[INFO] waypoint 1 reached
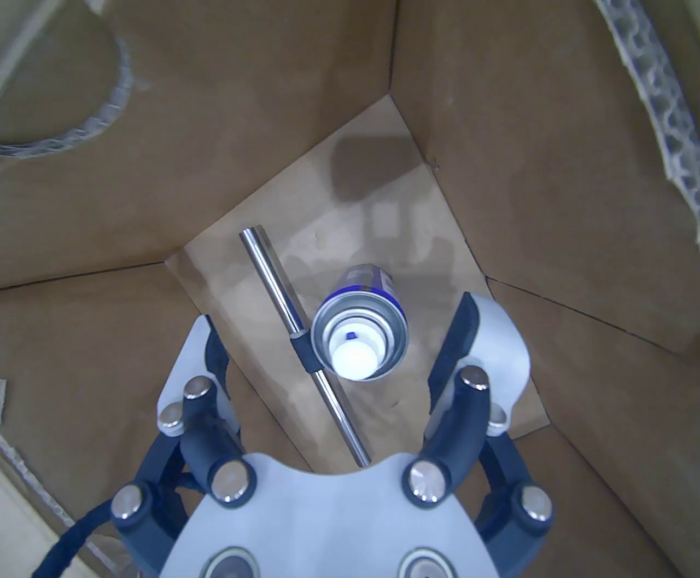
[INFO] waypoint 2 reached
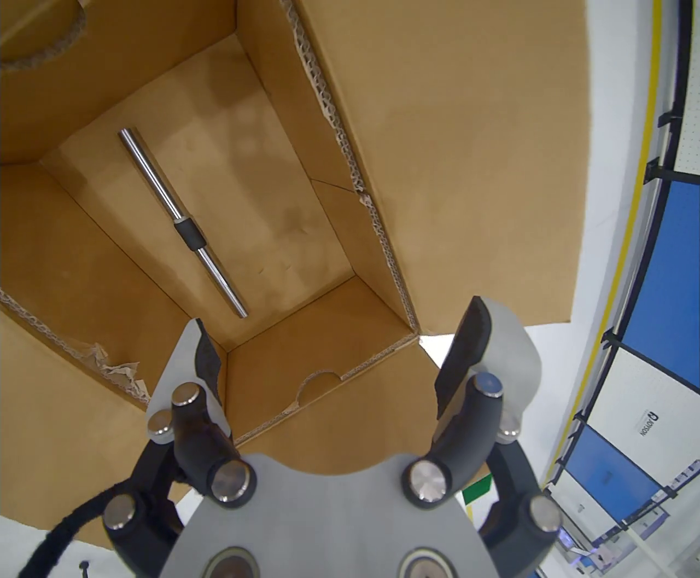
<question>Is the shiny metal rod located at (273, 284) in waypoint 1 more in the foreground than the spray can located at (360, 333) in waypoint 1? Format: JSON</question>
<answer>{"result": false}</answer>
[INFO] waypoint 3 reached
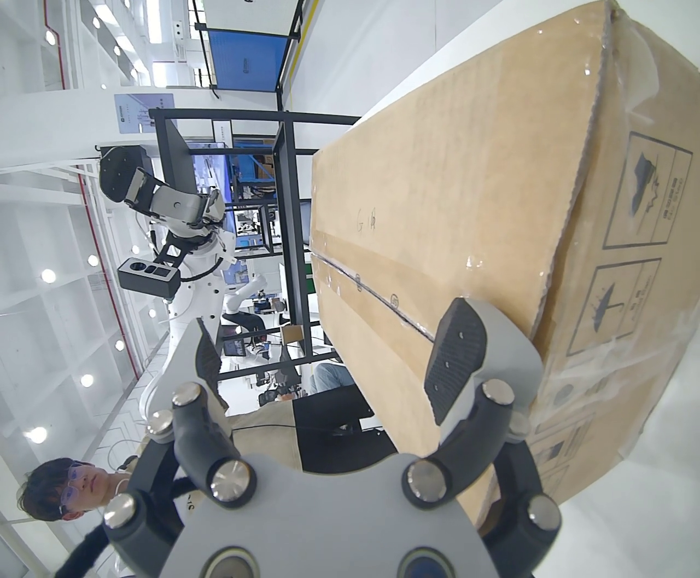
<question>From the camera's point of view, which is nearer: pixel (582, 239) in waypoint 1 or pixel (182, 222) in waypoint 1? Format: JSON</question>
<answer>{"result": "pixel (582, 239) in waypoint 1"}</answer>
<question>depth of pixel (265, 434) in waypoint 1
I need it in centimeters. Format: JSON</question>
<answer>{"result_cm": 23.8}</answer>
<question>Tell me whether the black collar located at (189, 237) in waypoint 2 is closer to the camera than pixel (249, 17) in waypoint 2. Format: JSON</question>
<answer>{"result": false}</answer>
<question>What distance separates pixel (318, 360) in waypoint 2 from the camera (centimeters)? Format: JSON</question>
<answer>{"result_cm": 29.6}</answer>
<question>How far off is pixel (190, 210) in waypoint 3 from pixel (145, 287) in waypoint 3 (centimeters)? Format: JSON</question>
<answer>{"result_cm": 11.5}</answer>
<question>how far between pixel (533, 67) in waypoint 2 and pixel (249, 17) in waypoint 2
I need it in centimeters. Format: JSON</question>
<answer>{"result_cm": 18.8}</answer>
